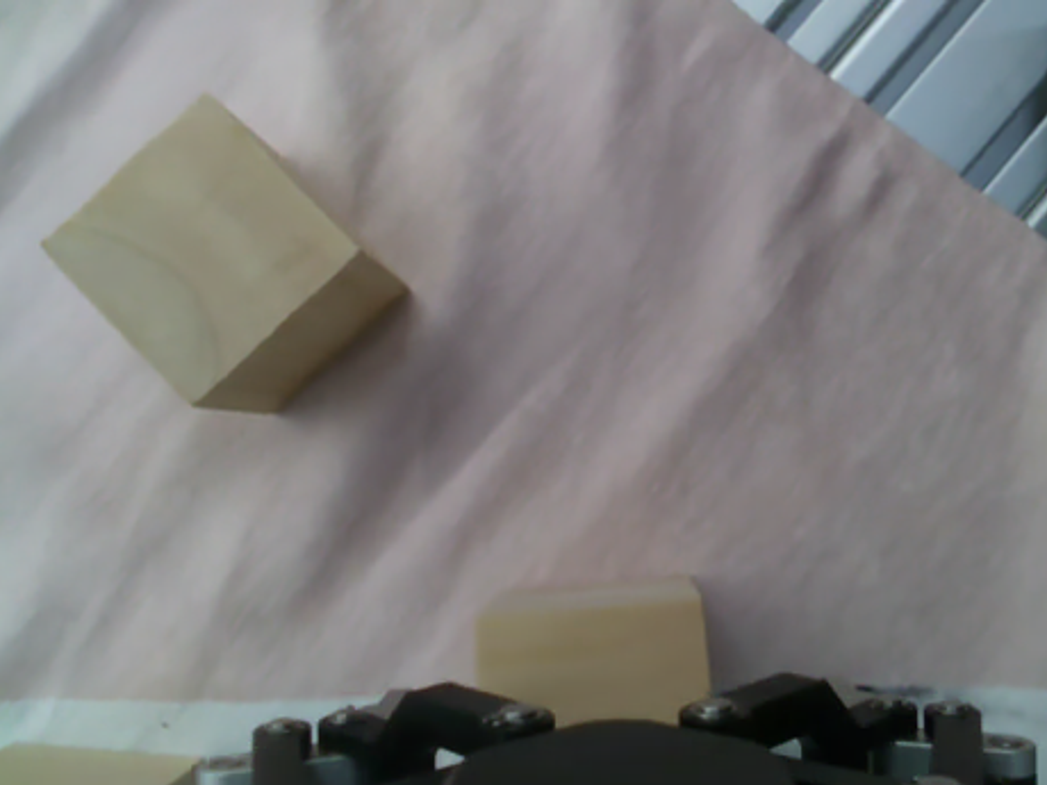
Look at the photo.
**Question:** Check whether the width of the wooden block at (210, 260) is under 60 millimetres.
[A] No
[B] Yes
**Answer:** A

